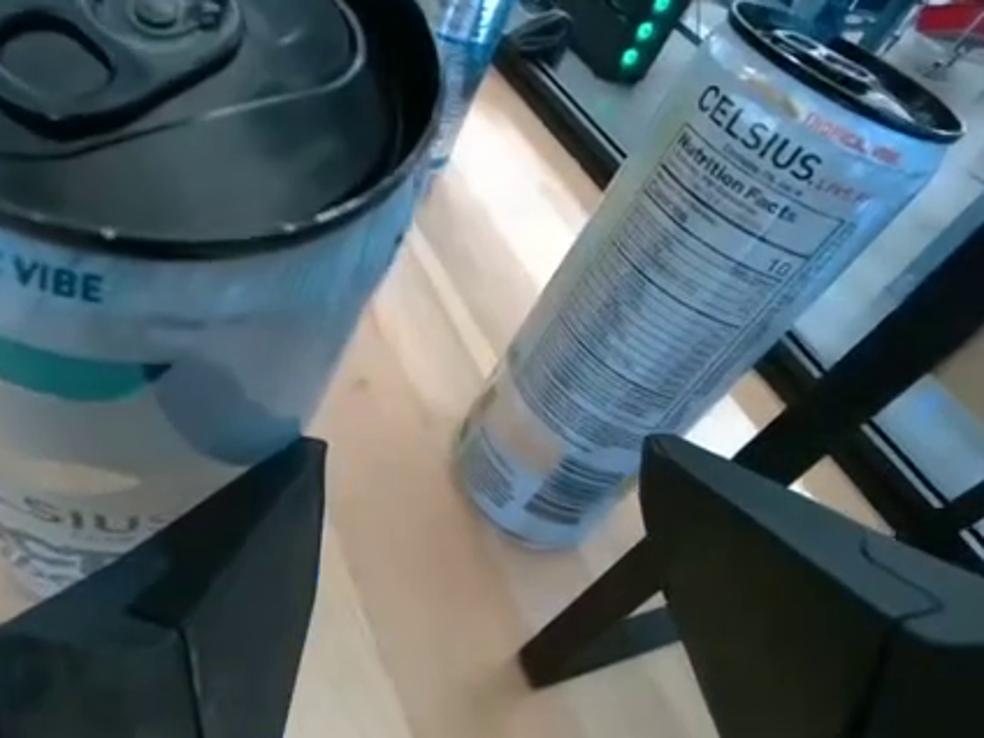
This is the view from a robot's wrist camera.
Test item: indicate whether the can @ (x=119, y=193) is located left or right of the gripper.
The can @ (x=119, y=193)? left.
